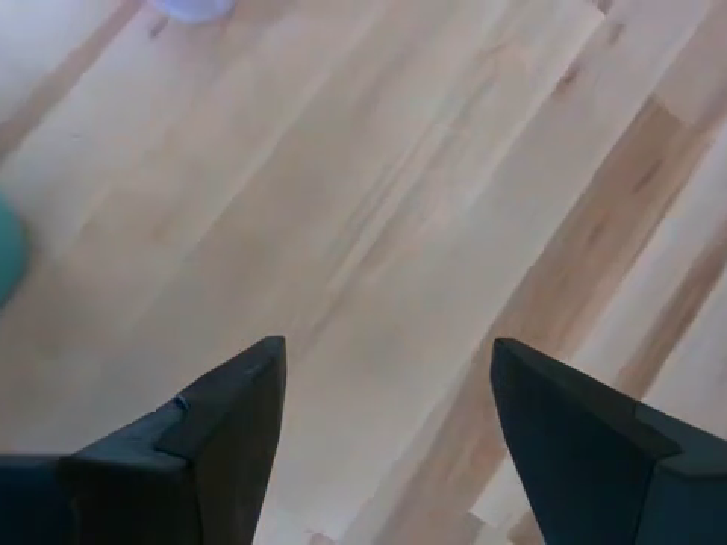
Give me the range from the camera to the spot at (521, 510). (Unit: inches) The camera is 9.6 in from the spot at (521, 510).
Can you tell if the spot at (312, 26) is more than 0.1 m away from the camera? Yes
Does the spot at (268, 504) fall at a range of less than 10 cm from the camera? No
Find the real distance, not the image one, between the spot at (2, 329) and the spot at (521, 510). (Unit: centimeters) Straight line: 25.9 cm.
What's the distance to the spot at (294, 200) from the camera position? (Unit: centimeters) It's 23.5 cm away.
